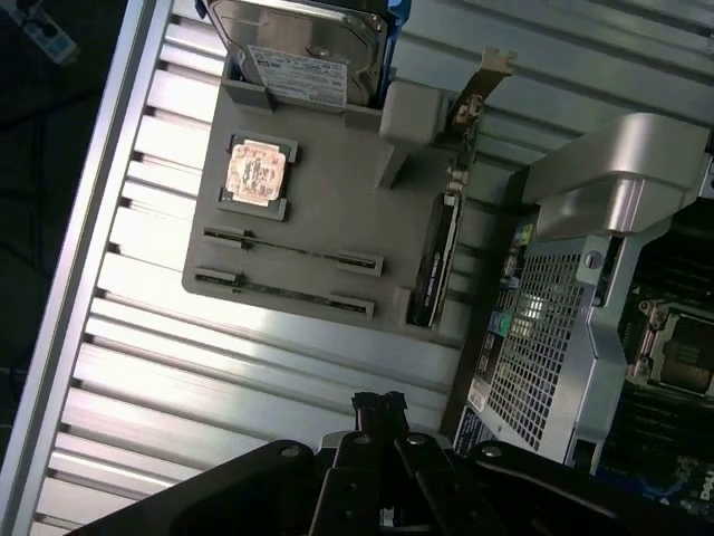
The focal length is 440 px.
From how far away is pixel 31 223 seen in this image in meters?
1.167

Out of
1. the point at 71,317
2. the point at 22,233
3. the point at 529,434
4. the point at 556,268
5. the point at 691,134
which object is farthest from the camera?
the point at 22,233

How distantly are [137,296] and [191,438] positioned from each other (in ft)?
0.423

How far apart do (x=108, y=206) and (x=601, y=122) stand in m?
0.427

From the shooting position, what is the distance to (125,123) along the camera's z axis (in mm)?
367

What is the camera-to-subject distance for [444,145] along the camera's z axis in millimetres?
358

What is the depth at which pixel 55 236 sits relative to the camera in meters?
1.165

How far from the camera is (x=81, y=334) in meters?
0.371

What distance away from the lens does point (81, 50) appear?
1175 mm

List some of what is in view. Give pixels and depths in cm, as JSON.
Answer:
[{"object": "ram", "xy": [298, 249], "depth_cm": 34.6}, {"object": "twin stick", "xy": [285, 295], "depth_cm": 36.2}, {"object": "grey tray", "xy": [322, 168], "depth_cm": 36.0}]

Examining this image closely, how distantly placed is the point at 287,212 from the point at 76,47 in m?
1.213

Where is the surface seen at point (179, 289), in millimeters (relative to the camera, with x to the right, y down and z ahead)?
(-149, 14, 370)

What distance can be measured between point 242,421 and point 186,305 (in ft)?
0.358

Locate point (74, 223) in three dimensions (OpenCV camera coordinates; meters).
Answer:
(-0.238, -0.042, 0.369)

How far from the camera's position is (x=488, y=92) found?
0.912 feet

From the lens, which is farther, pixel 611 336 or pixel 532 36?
pixel 532 36

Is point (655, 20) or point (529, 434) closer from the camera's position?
point (529, 434)

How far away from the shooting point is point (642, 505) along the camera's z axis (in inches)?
3.22
